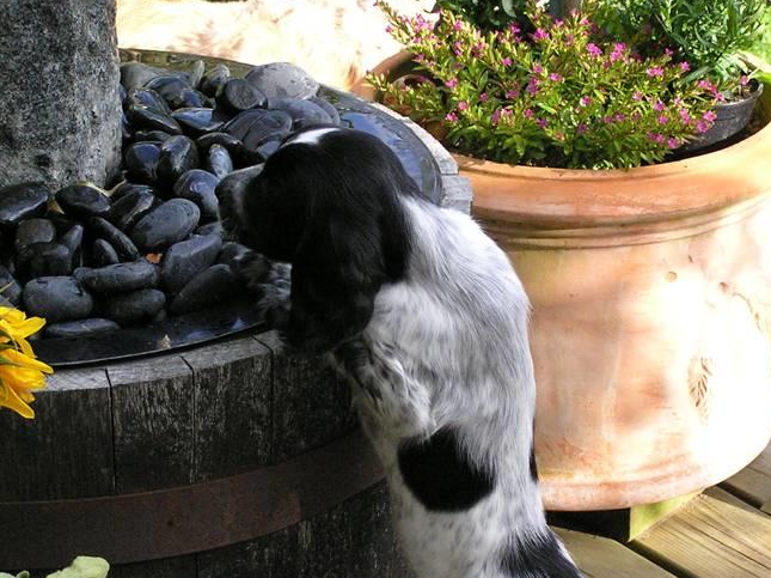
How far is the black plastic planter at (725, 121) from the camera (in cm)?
387.9
